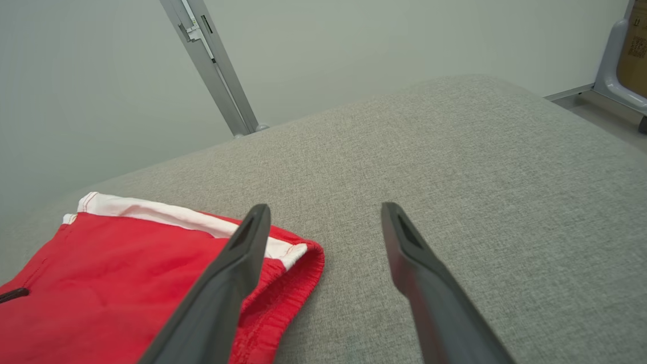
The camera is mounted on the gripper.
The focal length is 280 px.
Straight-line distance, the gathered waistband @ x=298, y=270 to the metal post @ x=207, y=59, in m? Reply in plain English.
About 0.547 m.

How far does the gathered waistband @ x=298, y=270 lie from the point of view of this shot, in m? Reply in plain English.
I'd say 0.186 m.

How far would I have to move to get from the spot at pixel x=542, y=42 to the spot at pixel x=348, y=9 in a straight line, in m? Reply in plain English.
The distance is about 0.480 m.

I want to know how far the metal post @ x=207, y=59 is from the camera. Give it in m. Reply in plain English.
It's 0.575 m away.

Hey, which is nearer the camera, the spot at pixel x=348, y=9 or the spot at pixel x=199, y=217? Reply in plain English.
It looks like the spot at pixel x=199, y=217 is nearer.

